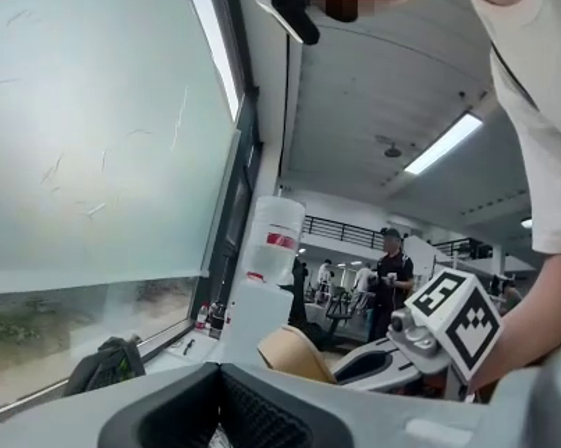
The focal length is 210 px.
Question: Relative to the camera, is the surface at (196, 270) farther off than the surface at (96, 148)?
Answer: yes

Question: how about the surface at (238, 114), is it farther than 290 centimetres from the camera
Answer: no

Question: is the surface at (334, 103) behind the surface at (242, 301) depth-wise
Answer: yes

